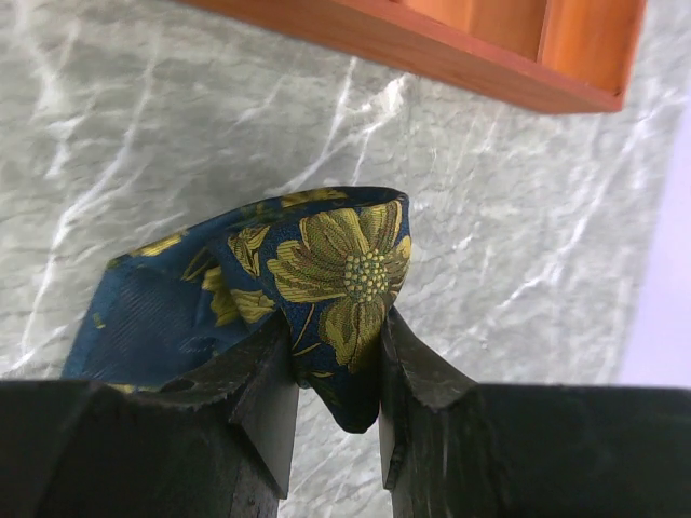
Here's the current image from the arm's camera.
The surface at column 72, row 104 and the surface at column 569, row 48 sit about 11 in from each other.
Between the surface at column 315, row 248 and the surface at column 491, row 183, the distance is 7 in.
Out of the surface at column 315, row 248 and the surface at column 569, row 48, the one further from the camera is the surface at column 569, row 48.
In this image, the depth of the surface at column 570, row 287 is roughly 14 in.
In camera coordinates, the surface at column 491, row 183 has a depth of 11 in.
